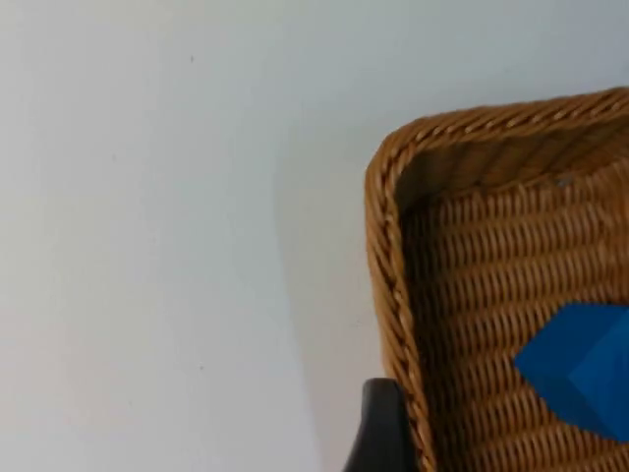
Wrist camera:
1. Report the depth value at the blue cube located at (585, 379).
0.296 meters.
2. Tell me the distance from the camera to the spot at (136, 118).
0.302 meters.
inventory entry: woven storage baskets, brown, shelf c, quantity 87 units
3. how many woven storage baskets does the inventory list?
the inventory lists 87 units.
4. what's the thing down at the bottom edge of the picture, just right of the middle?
it's a dark, blurry object that looks like part of the gripper.
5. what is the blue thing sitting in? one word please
basket
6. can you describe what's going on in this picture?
a brown woven basket sits on a plain pale surface, partly cut off by the right side of the picture. there's a solid blue block inside it, and a dark blurry shape pokes in from the bottom edge. the left side is mostly empty.
